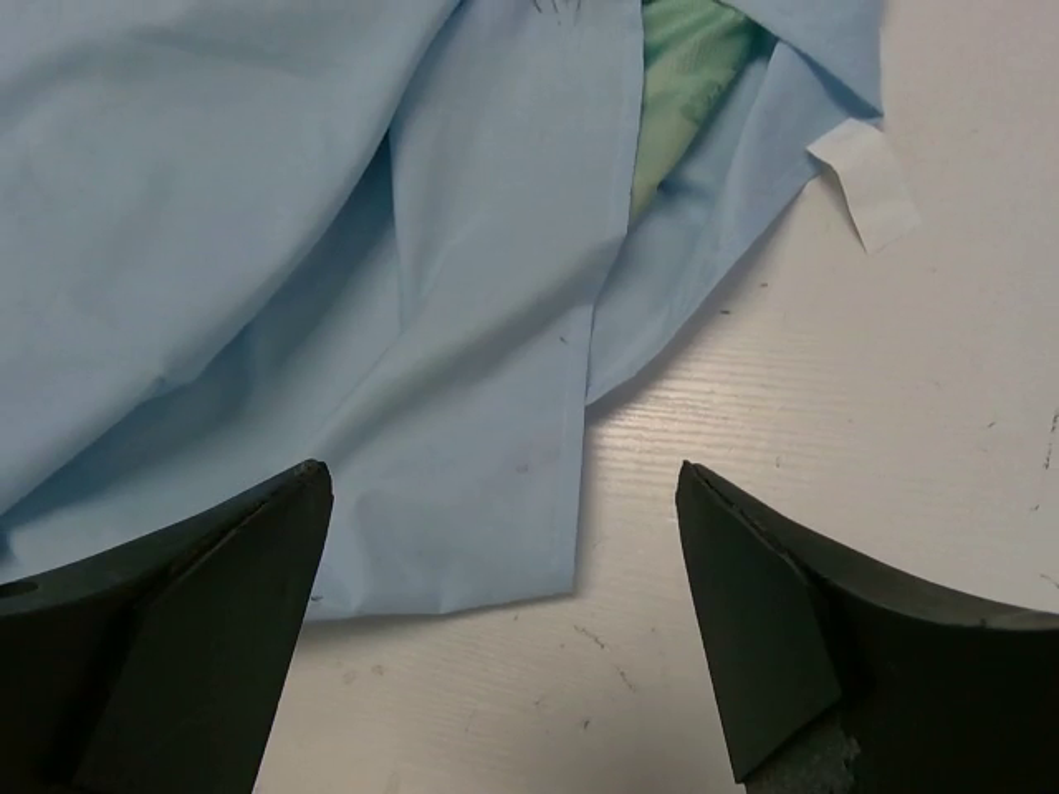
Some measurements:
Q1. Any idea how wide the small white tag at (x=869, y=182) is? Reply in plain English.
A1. I'd put it at 3.1 cm.

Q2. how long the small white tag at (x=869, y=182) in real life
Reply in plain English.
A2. around 6.1 cm

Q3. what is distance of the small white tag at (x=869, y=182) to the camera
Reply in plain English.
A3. The camera is 29.7 cm from the small white tag at (x=869, y=182).

